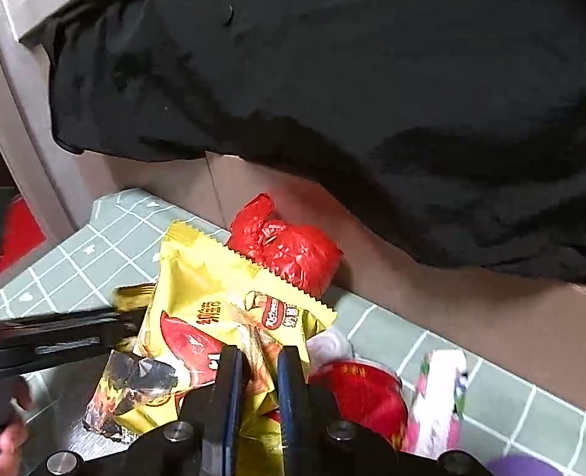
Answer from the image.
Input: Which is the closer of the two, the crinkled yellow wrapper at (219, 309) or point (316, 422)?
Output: point (316, 422)
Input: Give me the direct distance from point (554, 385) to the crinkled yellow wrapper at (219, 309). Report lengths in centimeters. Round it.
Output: 23
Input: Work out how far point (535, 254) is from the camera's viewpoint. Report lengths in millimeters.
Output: 164
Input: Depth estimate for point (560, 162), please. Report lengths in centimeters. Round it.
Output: 13
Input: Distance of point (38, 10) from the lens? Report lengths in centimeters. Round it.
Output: 37
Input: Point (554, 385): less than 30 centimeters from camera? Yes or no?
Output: Yes.
